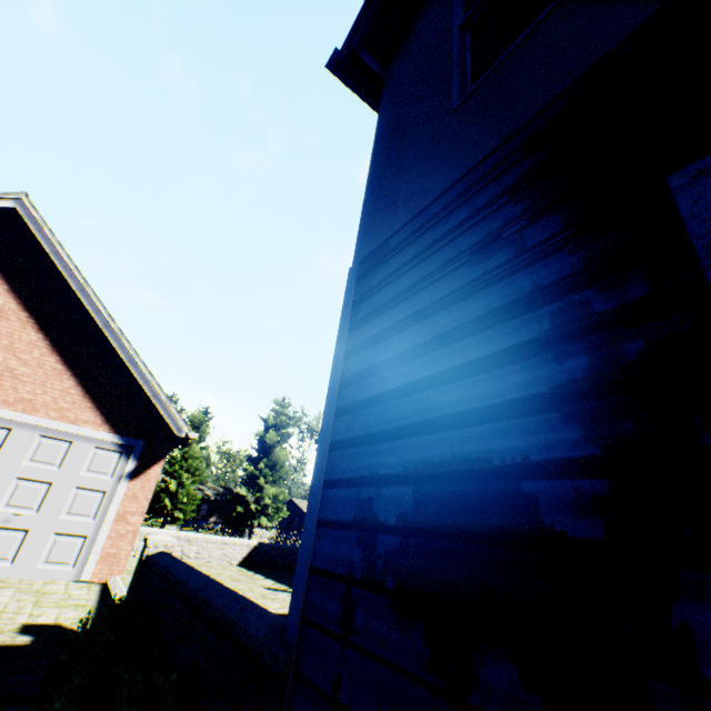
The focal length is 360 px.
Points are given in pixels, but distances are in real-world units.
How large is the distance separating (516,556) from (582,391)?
1.92 ft

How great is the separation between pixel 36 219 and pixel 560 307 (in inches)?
456

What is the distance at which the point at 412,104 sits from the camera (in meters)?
3.47

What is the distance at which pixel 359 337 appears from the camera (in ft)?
8.54

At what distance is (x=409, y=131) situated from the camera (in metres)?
3.29

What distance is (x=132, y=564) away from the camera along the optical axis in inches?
373

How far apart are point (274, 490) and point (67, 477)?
88.0 ft

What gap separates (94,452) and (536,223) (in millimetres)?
10081

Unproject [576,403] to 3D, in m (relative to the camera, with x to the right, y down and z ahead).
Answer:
(0.74, 0.16, 1.19)

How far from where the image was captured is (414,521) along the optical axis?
5.11 ft

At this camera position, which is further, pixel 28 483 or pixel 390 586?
pixel 28 483

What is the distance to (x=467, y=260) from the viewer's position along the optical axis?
192 cm

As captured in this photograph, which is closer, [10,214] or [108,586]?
[108,586]

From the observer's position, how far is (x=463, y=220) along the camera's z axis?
2084mm

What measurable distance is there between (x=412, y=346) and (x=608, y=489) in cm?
117

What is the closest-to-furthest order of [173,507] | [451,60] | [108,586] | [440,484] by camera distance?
[440,484] → [451,60] → [108,586] → [173,507]

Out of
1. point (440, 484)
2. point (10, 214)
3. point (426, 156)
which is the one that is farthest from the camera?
point (10, 214)

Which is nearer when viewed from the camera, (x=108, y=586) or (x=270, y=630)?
(x=270, y=630)

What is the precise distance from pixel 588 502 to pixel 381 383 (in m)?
1.25

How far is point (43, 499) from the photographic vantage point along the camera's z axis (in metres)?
7.60

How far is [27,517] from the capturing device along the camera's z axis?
7375 mm

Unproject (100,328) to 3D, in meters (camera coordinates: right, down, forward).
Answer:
(-6.56, -0.70, 9.14)

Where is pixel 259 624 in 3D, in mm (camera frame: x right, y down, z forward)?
(-605, 1695, 2236)
